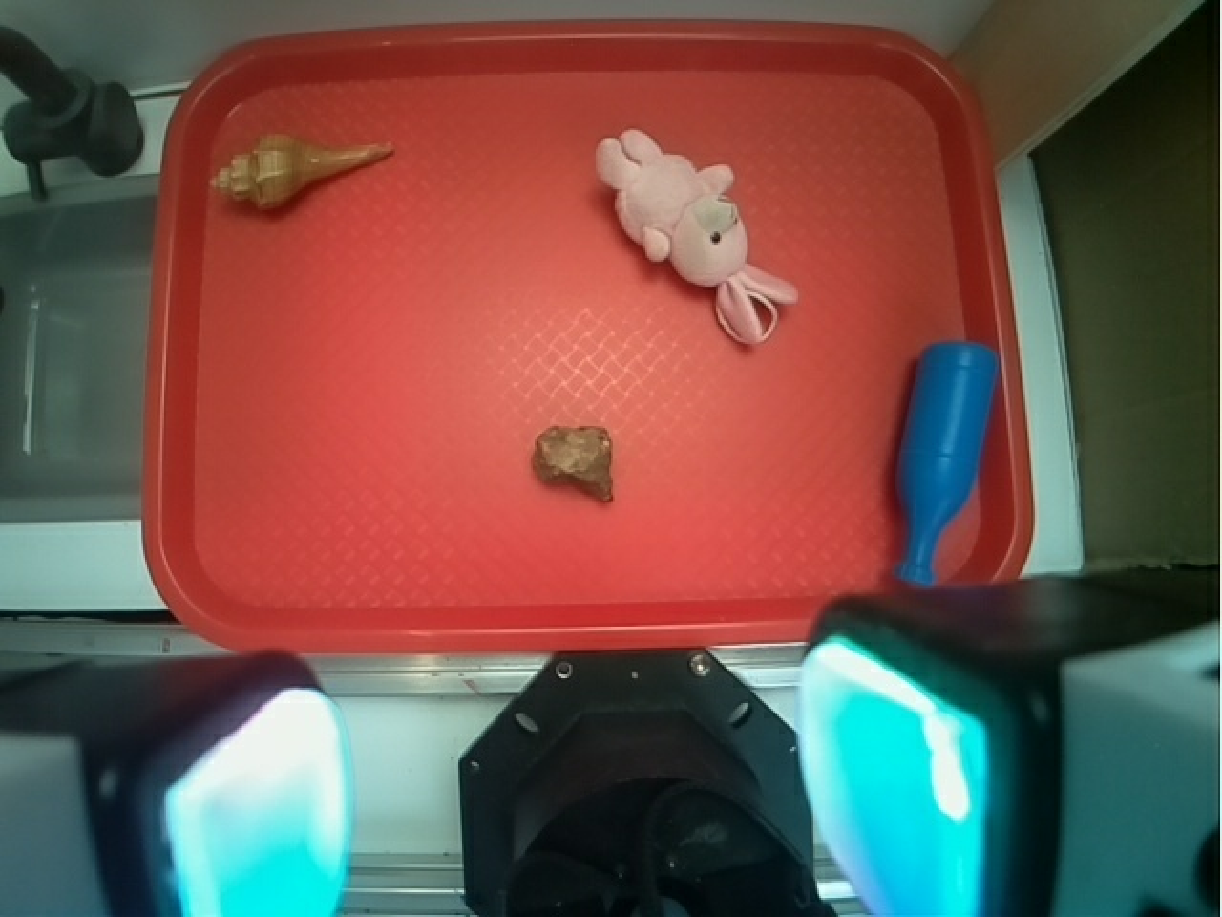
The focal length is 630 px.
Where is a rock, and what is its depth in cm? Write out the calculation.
Pixel: (575, 461)
Edge pixels: (531, 464), (611, 464)
Apparent size = 611 - 531 = 80 px
Actual size ≈ 3.7 cm
Depth = focal length × actual size / apparent size = 630 × 3.7 / 80 = 29.1 cm
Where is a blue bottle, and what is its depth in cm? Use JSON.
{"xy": [944, 455], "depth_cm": 27.6}
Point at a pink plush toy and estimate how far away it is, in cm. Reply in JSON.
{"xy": [688, 226], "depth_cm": 28.4}
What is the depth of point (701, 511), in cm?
30.0
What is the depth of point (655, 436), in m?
0.303
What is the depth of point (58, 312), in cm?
31.2
